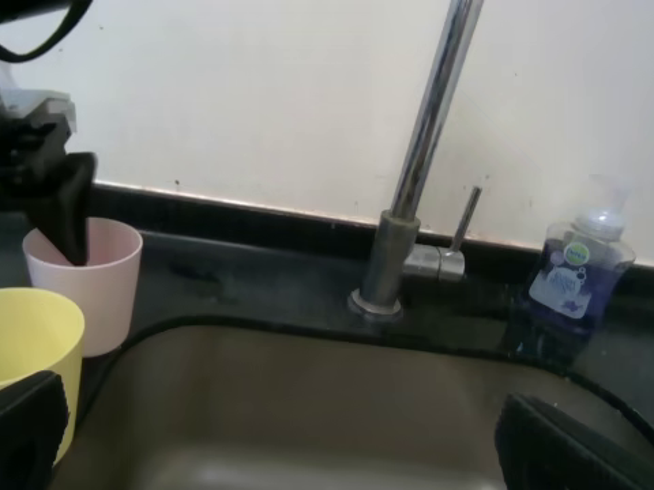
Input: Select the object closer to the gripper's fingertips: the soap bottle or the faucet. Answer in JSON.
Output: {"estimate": "faucet"}
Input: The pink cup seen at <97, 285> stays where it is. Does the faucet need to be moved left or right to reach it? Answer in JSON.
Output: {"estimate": "left"}
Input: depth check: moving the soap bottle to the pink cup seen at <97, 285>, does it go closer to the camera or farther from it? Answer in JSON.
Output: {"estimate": "closer"}
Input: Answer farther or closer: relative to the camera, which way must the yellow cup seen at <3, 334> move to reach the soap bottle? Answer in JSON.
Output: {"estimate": "farther"}
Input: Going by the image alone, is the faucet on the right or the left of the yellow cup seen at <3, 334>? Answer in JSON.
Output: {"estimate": "right"}
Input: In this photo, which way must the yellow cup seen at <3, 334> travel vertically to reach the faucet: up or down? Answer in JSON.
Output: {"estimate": "up"}
